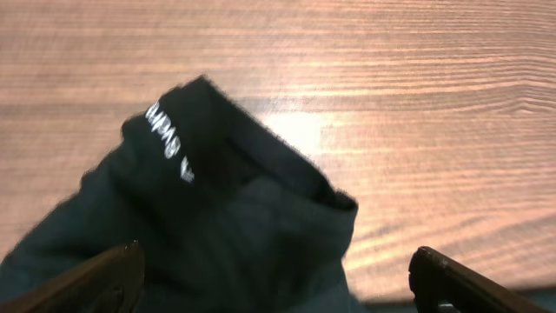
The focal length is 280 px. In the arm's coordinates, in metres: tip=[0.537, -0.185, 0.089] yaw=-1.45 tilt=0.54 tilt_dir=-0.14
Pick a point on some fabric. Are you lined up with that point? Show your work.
Fabric: at (203, 190)
Going straight down, the gripper lands at: (255, 216)
Offset right in the image ≈ -0.034 m
Offset up in the image ≈ 0.016 m
Image right, in the arm's axes = (cos(yaw), sin(yaw)) = (cos(-1.45), sin(-1.45)) = (0.121, -0.993)
Image up, in the arm's axes = (-sin(yaw), cos(yaw)) = (0.993, 0.121)
Move = offset right × image right + offset up × image up = -0.034 × (0.121, -0.993) + 0.016 × (0.993, 0.121) = (0.012, 0.036) m
Goal = tip + move = (0.537, -0.185) + (0.012, 0.036) = (0.549, -0.149) m
Distance to move = √(0.012² + 0.036²) = 0.038 m
Lined up (within 0.02 m)? 0.038 ≥ 0.02, so no
